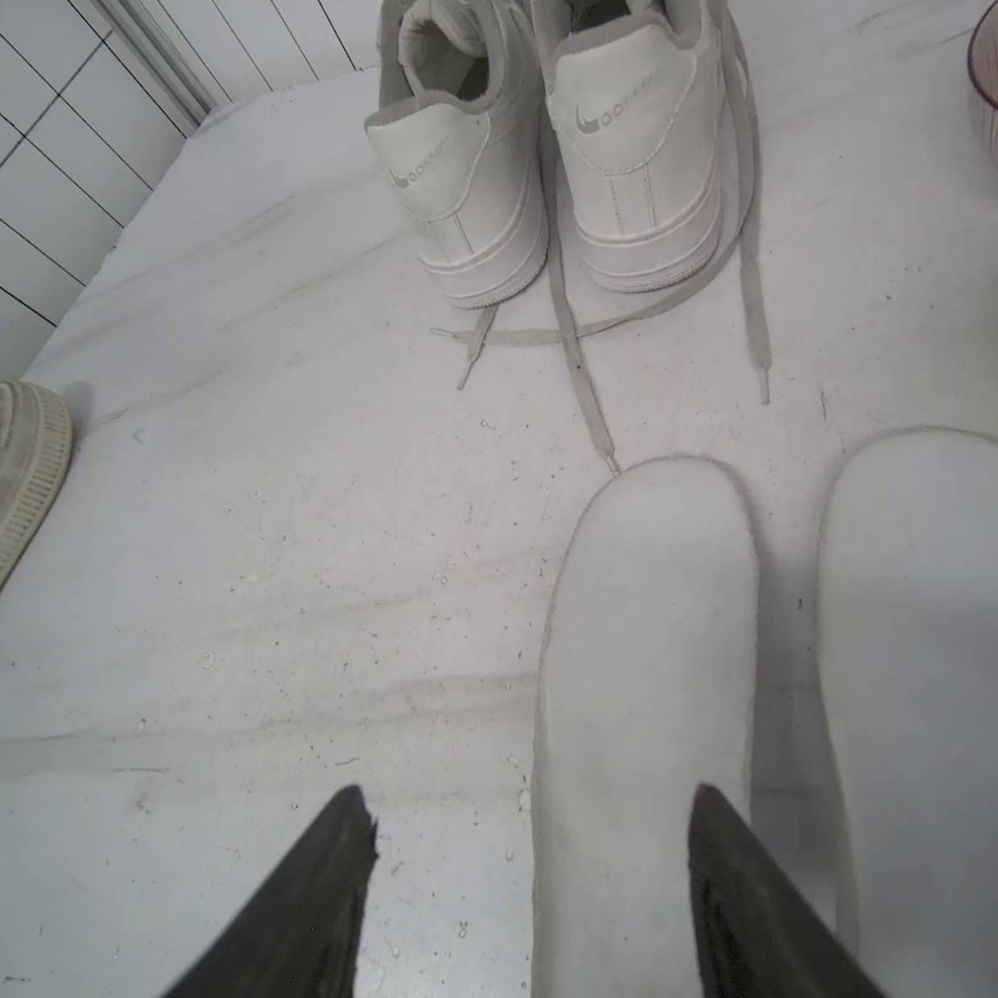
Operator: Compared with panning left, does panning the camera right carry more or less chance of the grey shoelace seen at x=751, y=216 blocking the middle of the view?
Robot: more
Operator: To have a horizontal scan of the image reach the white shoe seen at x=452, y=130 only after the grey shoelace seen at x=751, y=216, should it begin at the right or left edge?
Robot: right
